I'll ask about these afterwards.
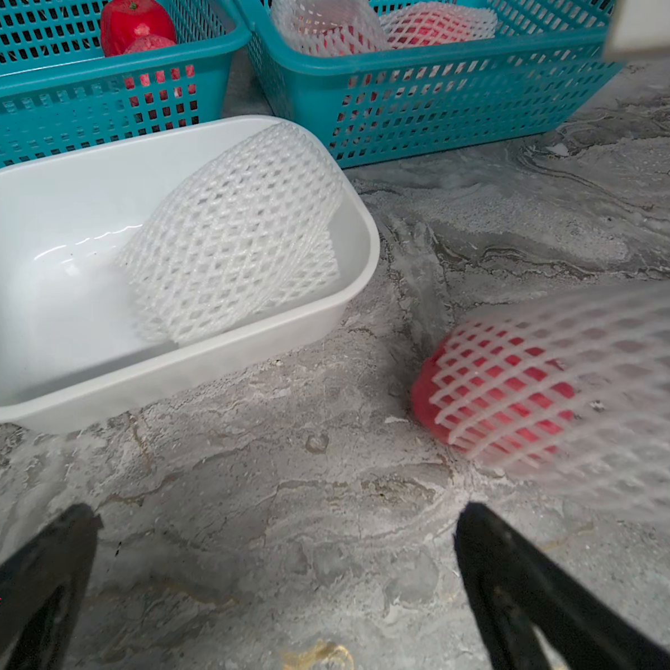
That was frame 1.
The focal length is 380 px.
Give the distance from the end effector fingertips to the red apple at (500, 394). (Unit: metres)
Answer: 0.120
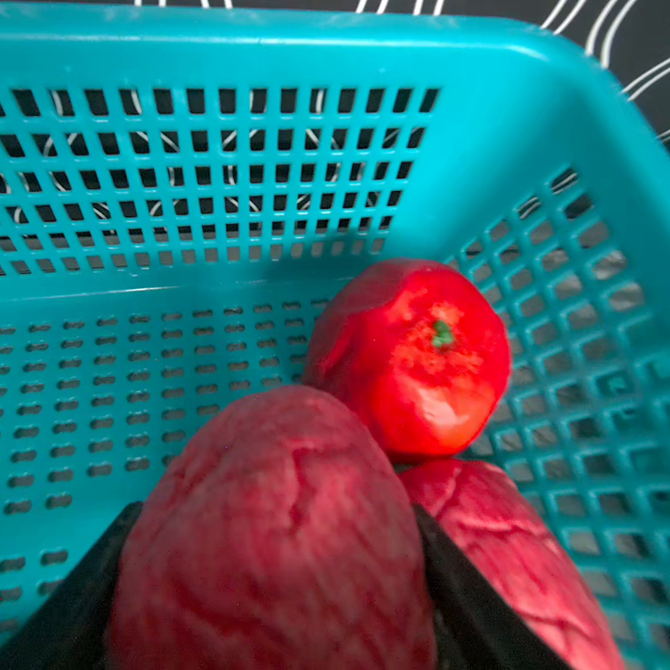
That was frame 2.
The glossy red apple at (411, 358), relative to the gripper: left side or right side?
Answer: right
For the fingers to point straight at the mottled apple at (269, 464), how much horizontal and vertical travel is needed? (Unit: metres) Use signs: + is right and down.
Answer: -0.002, -0.034
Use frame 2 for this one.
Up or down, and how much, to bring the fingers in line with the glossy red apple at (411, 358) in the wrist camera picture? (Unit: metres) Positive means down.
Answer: -0.025
